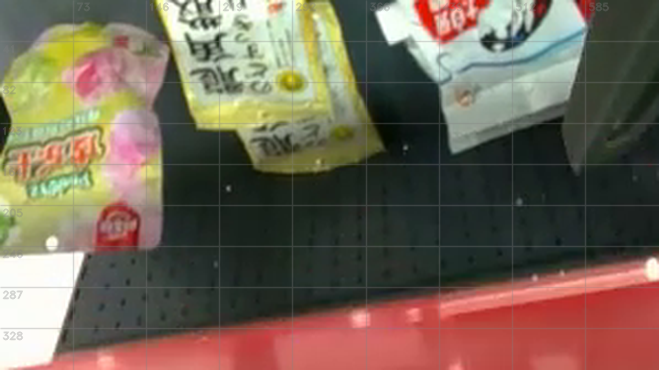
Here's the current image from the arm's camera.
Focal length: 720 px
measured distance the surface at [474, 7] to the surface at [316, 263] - 277 mm.
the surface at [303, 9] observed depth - 584 mm.
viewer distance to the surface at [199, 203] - 778 mm.
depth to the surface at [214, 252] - 732 mm.
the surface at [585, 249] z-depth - 596 mm.
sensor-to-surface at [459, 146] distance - 688 mm.
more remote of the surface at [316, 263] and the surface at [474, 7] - The surface at [316, 263].
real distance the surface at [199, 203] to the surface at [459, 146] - 284 mm.
